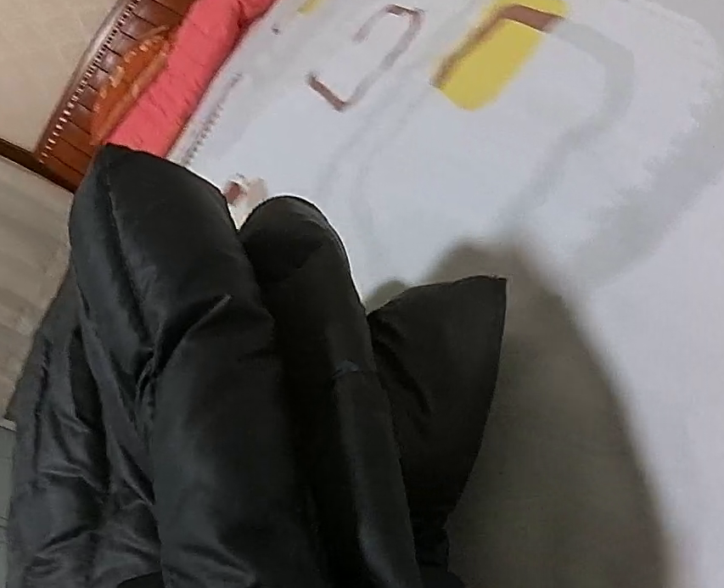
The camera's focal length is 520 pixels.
So how far away from us is the spot at pixel <481, 7> in this picture?
Answer: Looks like 282 mm.
What's the as-the-crow-flies distance from the spot at pixel <614, 324> to the spot at pixel <710, 311>?
Answer: The distance is about 30 mm.
Find the distance between the spot at pixel <723, 230> and the spot at pixel <688, 311>.
Answer: It comes to 27 mm.
Depth-wise, how much farther is the spot at pixel <564, 86> than the spot at pixel <688, 311>?
Answer: Something like 76 mm.
What distance is the spot at pixel <710, 311> from the camera at?
Answer: That's 115 mm.
Would the spot at pixel <665, 422> be farther from the viewpoint than the spot at pixel <614, 324>?
Answer: Nope
If I'm looking through this camera, how far away is the spot at pixel <723, 230>?
Answer: 121 mm or so.
